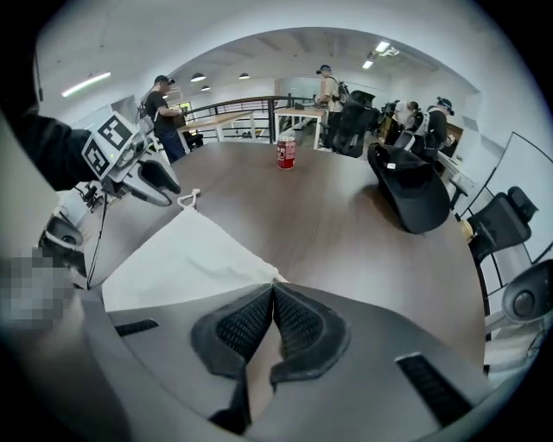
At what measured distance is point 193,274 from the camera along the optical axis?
0.166m

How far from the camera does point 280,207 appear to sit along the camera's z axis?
26.8cm

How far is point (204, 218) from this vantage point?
23.5cm

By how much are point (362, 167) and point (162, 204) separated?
1.882 ft

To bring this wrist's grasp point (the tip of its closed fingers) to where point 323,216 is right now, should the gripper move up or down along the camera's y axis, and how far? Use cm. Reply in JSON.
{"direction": "up", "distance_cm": 5.8}

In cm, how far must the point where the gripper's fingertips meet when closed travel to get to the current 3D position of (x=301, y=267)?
9.1

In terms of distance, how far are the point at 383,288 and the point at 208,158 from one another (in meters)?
0.659

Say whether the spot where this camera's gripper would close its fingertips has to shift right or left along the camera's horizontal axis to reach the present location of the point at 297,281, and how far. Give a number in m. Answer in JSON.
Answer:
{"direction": "right", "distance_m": 0.038}

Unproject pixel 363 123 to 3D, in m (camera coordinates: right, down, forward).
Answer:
(1.014, -1.104, 1.124)

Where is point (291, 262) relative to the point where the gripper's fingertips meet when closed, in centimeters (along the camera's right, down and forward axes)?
(3.2, 1.2, 8.3)

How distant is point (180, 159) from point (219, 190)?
44.1 centimetres

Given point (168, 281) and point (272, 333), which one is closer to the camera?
point (272, 333)

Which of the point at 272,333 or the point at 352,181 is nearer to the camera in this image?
the point at 272,333

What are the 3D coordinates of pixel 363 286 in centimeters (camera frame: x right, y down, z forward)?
(12.9, 9.9, 15.6)

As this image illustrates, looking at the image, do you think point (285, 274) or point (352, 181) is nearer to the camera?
point (285, 274)

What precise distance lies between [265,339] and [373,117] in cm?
196.7

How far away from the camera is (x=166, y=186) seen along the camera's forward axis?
230 mm

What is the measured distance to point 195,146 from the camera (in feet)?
7.431

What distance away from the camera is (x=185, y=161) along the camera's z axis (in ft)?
1.599

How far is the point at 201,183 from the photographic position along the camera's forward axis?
0.350 meters

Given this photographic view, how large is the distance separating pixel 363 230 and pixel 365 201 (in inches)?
3.81

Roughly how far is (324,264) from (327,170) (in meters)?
0.301

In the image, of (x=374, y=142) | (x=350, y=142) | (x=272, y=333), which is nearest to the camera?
(x=272, y=333)

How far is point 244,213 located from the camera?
0.260m

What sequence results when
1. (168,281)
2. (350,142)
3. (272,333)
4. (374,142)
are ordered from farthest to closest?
(350,142) → (374,142) → (168,281) → (272,333)

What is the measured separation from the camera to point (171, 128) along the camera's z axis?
4.069 feet

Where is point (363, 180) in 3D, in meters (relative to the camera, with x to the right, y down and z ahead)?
(0.261, -0.113, 0.335)
